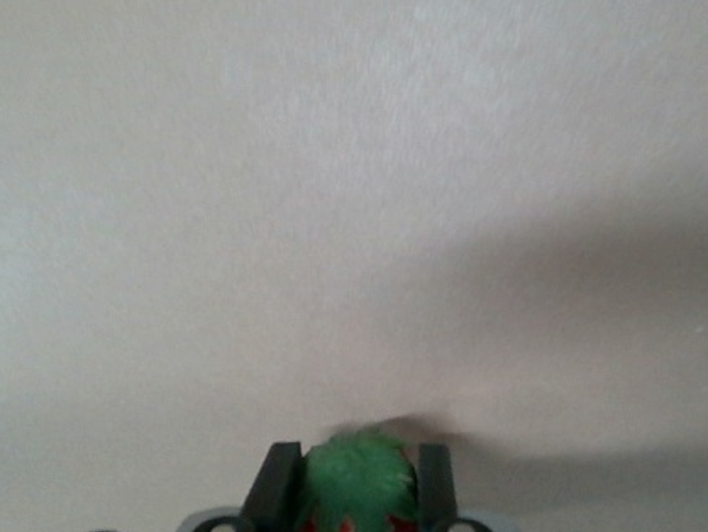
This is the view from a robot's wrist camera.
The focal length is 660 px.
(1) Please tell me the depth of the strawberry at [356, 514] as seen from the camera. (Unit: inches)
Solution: 5.6 inches
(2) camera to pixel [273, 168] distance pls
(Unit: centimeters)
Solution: 17.4 centimeters
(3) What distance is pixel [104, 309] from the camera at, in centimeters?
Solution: 20.1 centimeters
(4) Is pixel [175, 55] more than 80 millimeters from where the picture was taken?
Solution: yes
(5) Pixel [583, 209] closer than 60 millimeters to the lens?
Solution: no
